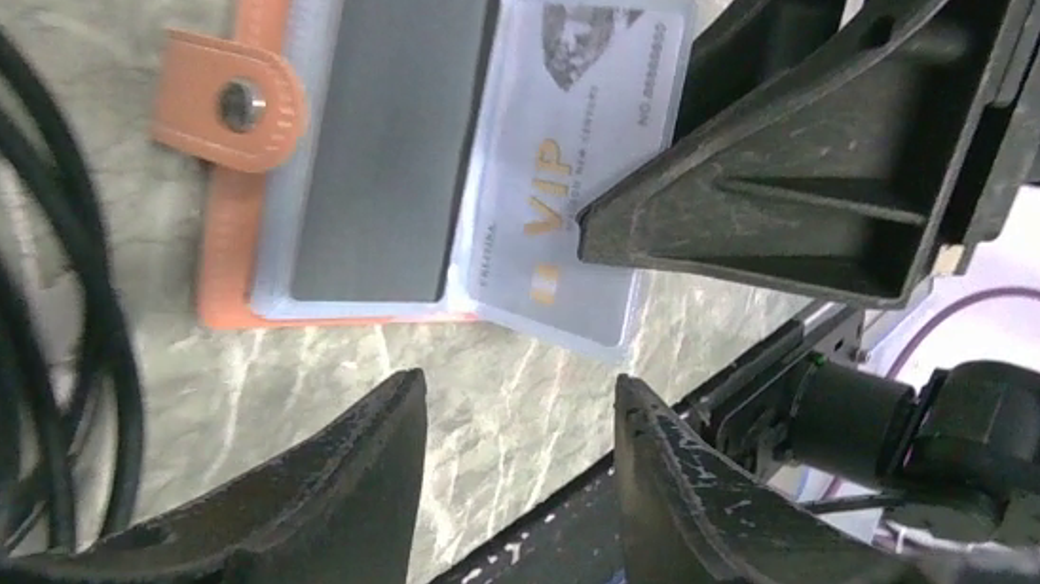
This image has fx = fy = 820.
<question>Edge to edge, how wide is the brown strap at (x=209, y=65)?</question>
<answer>Around 0.8 inches</answer>
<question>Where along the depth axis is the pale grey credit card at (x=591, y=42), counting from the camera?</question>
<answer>Around 8.4 inches</answer>
